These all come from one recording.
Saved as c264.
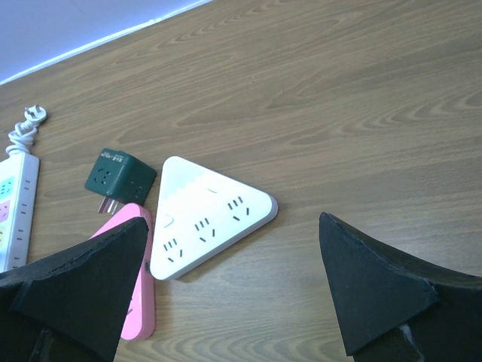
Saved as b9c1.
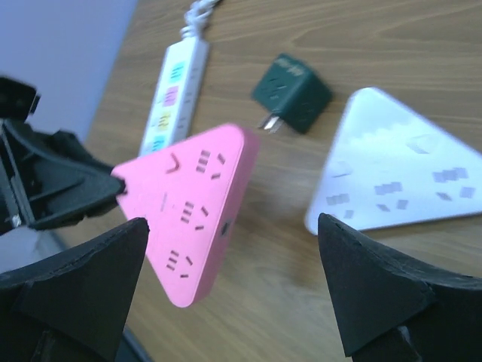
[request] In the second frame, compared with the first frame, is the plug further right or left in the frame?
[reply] Right
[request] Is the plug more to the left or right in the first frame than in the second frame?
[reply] Left
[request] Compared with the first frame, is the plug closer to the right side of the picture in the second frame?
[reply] Yes
